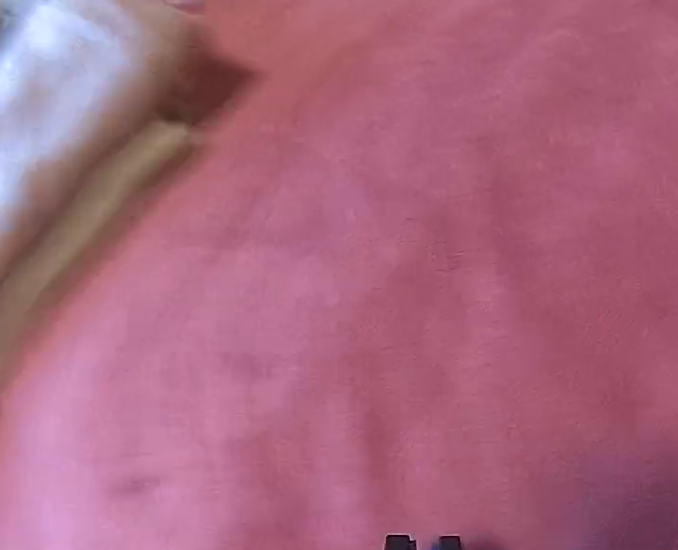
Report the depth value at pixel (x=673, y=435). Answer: 0.110 m or so.
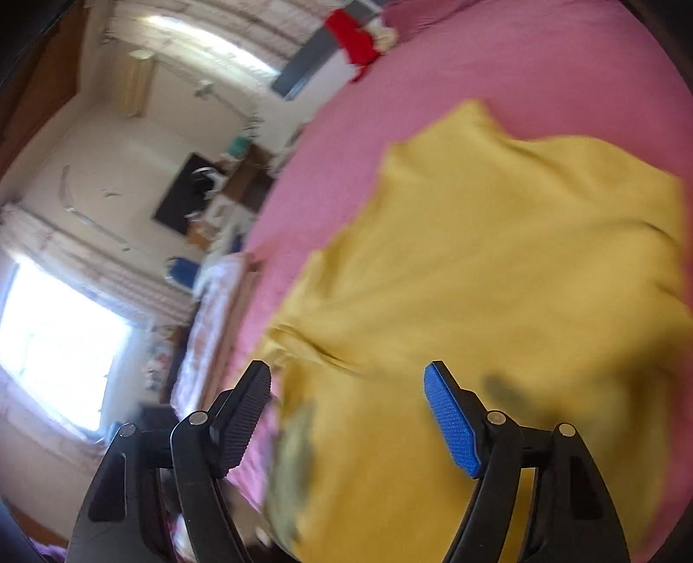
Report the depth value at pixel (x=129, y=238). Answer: 1.604 m or so.
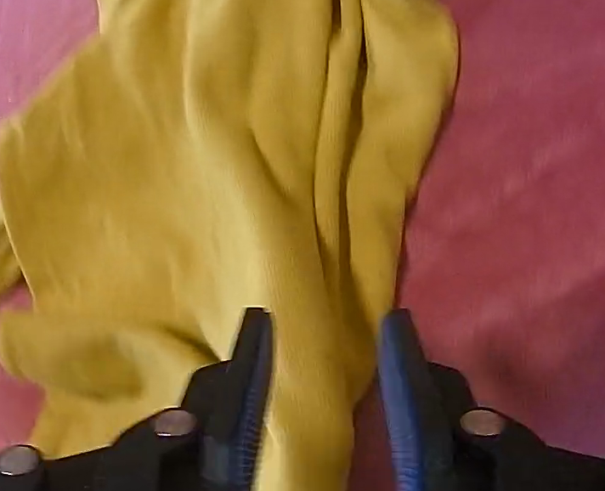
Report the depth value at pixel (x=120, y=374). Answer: 0.168 m or so.
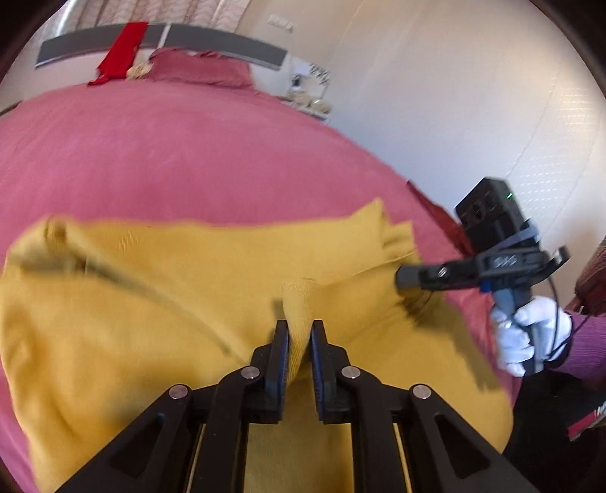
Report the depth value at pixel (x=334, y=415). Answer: 0.064 m or so.
